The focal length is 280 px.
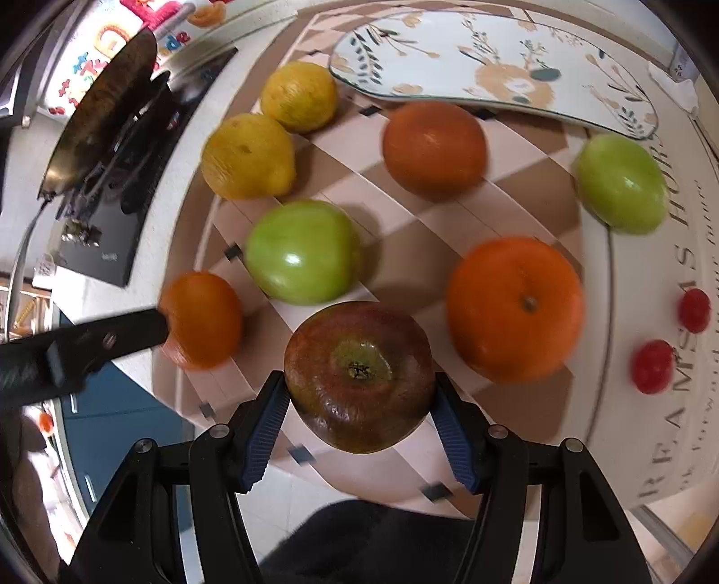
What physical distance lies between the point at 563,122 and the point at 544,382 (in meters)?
0.179

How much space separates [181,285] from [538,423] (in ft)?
0.703

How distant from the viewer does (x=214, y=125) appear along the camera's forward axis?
230 mm

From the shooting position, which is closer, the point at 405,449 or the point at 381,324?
the point at 381,324

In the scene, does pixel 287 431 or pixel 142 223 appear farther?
pixel 142 223

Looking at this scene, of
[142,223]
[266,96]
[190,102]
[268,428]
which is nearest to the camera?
[268,428]

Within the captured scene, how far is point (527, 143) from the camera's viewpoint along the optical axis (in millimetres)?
134

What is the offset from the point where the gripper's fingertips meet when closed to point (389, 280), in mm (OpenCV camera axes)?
(16, -49, 21)

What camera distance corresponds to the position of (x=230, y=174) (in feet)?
0.456

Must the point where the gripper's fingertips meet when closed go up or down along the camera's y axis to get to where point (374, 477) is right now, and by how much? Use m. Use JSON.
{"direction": "down", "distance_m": 0.063}

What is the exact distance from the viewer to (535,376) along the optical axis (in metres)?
0.091

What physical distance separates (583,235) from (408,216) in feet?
0.357

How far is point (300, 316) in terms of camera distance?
0.163 m

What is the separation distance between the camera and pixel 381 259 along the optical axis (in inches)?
6.04

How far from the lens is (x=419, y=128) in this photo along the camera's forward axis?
0.338ft

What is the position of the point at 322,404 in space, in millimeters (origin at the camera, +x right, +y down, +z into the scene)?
(-12, 35, 93)

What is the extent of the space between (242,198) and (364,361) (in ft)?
0.447

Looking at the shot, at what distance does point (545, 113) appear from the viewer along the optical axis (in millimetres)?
118

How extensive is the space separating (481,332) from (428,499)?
10.5 centimetres

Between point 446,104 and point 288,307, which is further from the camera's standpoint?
point 288,307

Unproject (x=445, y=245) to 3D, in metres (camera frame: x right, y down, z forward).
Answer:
(0.047, -0.032, 0.144)

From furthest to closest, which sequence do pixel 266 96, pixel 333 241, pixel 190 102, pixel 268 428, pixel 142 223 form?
pixel 190 102
pixel 142 223
pixel 266 96
pixel 333 241
pixel 268 428

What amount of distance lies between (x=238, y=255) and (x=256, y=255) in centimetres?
7.1

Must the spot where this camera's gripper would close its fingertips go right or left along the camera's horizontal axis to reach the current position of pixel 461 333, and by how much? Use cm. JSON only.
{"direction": "right", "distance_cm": 3.9}

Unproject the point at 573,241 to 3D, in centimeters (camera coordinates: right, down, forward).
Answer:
(12.4, -3.6, 12.1)

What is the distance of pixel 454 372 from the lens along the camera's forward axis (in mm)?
134

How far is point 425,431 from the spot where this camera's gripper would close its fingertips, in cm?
4.6
